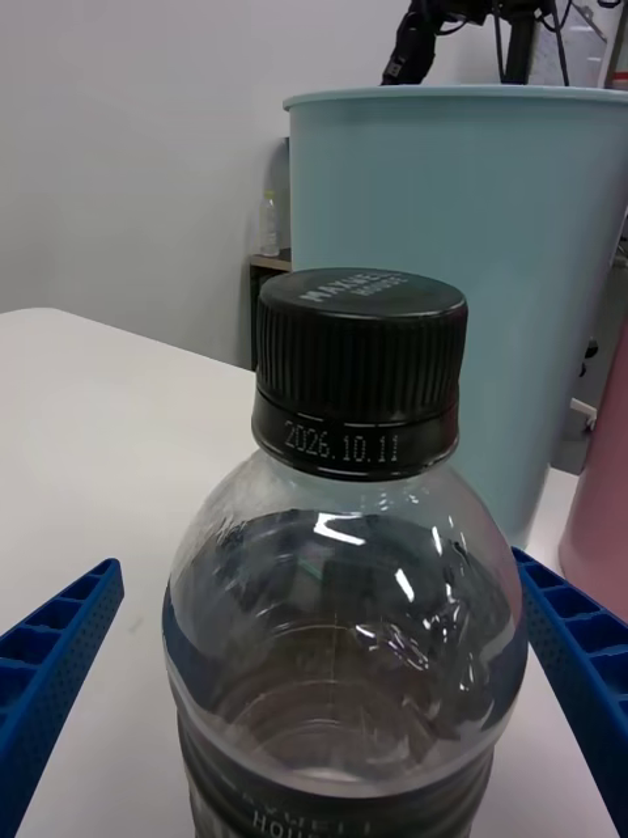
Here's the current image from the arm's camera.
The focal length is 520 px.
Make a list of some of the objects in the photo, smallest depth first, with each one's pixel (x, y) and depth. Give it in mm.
light blue bin: [516, 199]; 179 mm
clear plastic bottle: [268, 228]; 1751 mm

